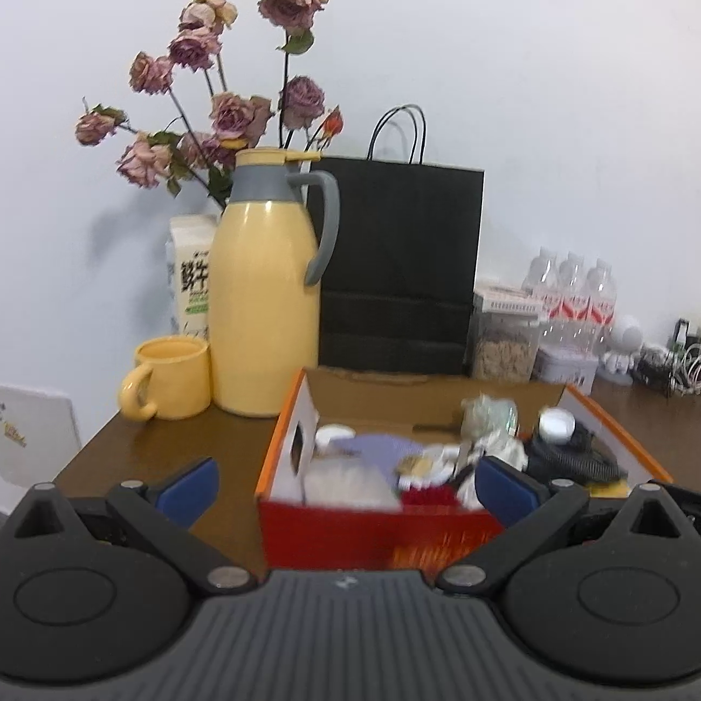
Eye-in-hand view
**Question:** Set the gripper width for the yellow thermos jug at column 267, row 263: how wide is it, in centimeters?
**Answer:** About 13.0 centimeters, judging by the image.

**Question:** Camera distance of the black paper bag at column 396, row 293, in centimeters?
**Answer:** The camera is 58.3 centimeters from the black paper bag at column 396, row 293.

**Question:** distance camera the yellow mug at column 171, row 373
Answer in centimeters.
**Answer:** Close to 43.7 centimeters.

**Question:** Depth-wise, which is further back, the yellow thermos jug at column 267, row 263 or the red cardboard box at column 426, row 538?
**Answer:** The yellow thermos jug.

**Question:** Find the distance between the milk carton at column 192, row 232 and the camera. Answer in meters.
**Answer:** I'd say 0.506 meters.

